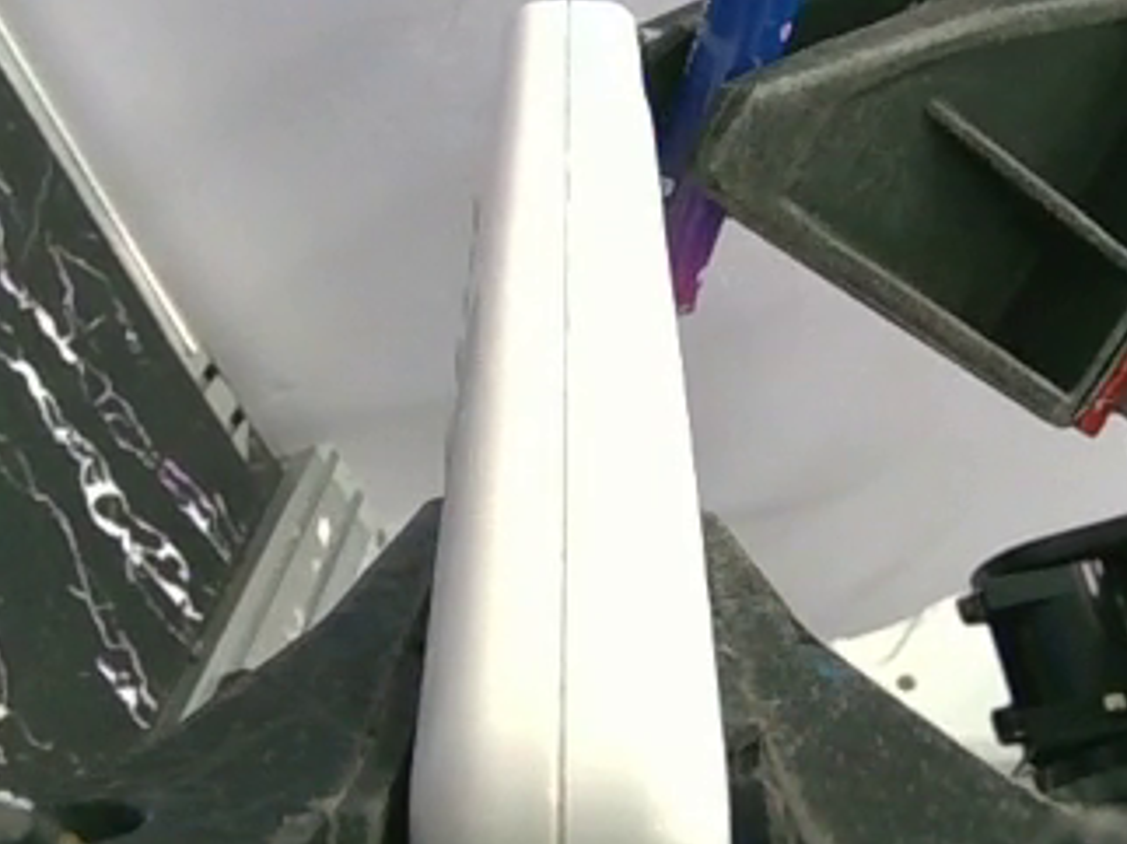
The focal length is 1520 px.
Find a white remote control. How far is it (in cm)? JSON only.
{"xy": [568, 327], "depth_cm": 11.2}
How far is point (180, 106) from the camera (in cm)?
77.8
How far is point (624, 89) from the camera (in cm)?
15.5
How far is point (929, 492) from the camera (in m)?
0.837
